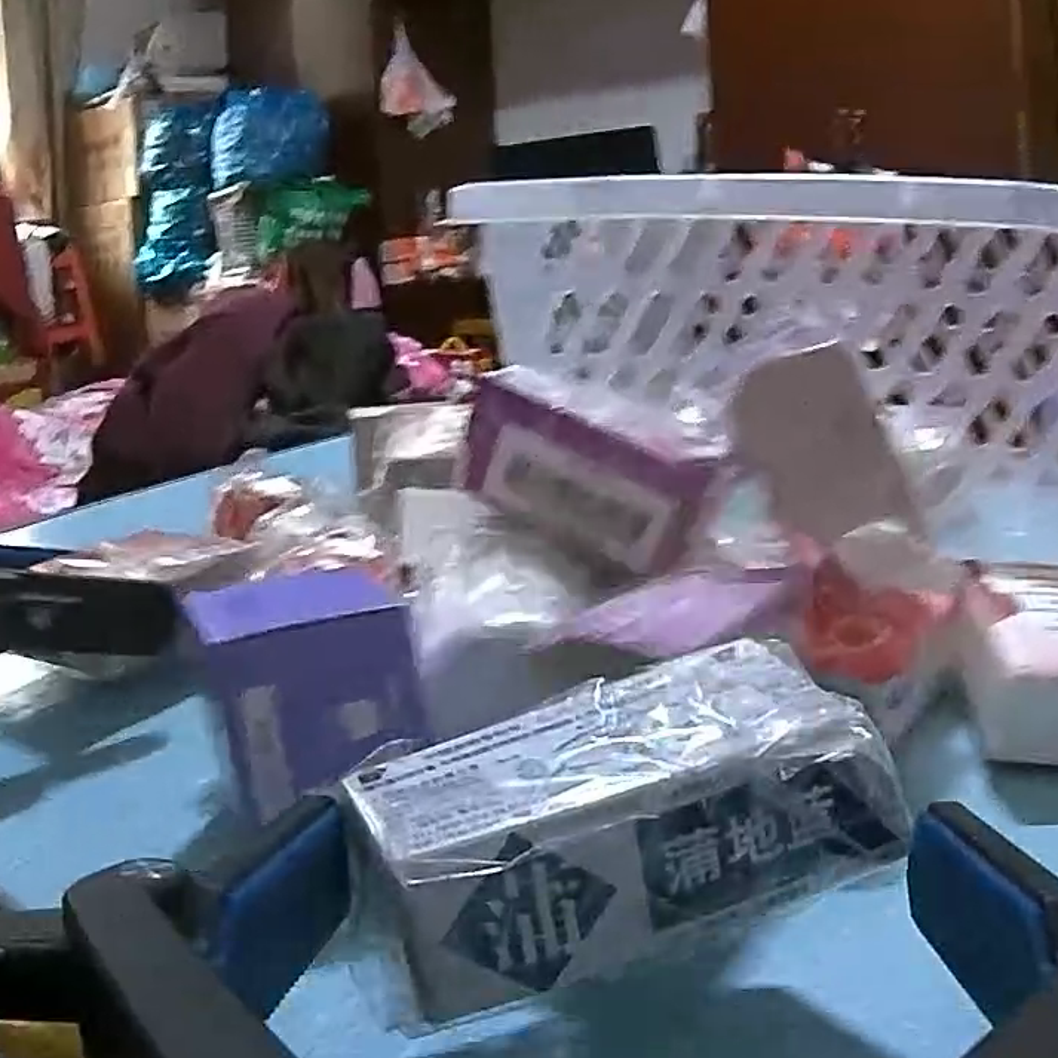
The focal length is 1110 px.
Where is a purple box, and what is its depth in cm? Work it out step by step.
Location: (313, 678)
Edges: (215, 711), (413, 650)
Size in the image = √((413 - 215)² + (711 - 650)²) = 207 px
Physical size ≈ 3.9 cm
Depth = focal length · physical size / size in the image = 1110 · 3.9 / 207 = 20.9 cm
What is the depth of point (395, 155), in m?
3.329
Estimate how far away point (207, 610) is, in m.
0.200
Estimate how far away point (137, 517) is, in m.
0.453
